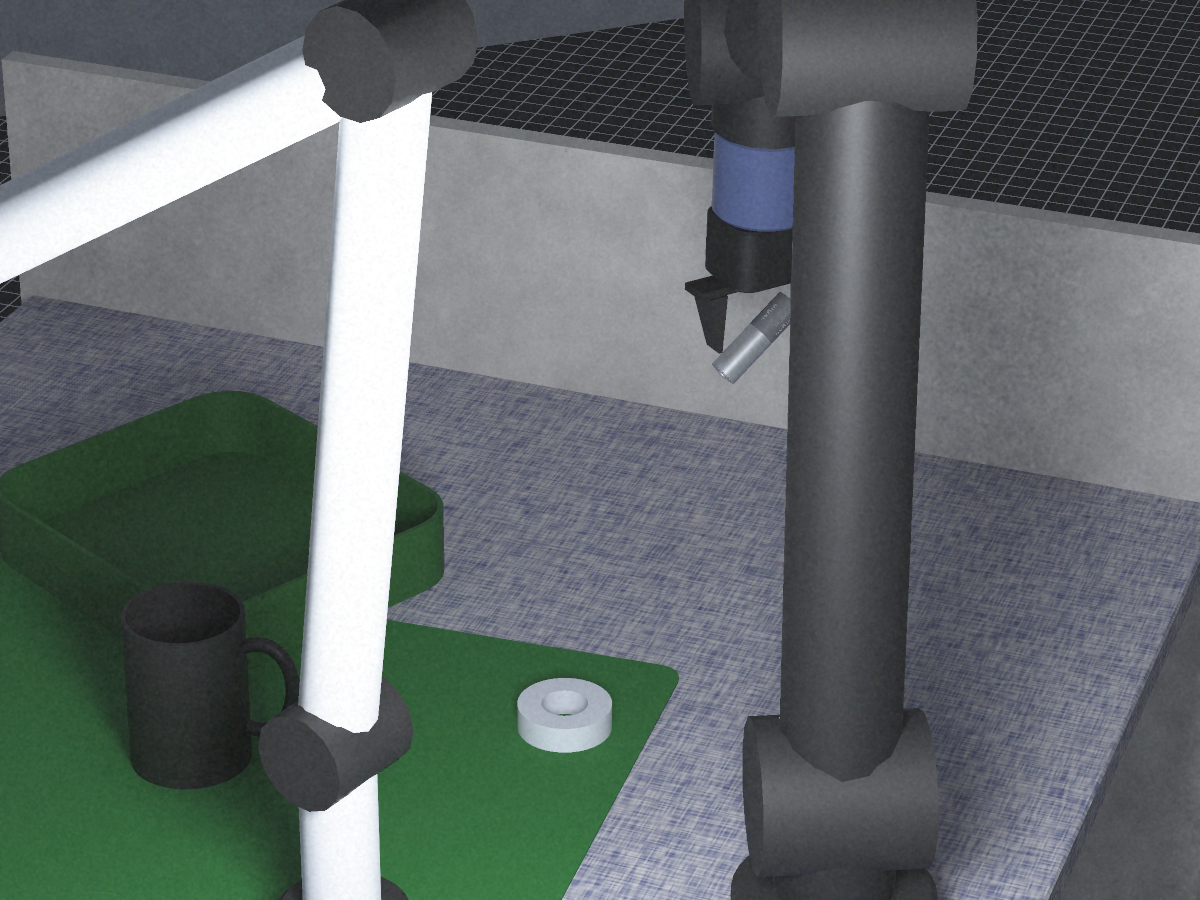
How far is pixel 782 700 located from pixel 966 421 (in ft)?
2.19

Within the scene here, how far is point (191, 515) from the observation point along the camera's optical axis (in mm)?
2661

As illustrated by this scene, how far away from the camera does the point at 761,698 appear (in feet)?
8.03

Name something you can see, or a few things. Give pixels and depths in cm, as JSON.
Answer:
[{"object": "battery", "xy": [754, 339], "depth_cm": 244.0}, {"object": "mug", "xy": [192, 684], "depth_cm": 230.1}]

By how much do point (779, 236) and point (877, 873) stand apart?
0.47 m

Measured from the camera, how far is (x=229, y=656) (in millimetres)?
2309

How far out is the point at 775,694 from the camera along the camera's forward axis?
2451 millimetres

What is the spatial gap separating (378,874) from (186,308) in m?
0.92

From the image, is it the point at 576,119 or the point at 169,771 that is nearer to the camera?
the point at 169,771

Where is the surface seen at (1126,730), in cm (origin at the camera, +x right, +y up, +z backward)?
(36.5, -19.4, -242.6)

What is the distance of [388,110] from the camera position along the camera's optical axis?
72.31 inches

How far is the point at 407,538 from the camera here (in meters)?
2.54

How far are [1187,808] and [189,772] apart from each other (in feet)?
2.95

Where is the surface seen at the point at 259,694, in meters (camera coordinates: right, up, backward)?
(-0.238, -0.171, -2.444)

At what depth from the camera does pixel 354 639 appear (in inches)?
80.32

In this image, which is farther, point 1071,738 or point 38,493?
point 38,493

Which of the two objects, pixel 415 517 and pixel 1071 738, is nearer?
pixel 1071 738

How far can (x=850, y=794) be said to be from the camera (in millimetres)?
2108
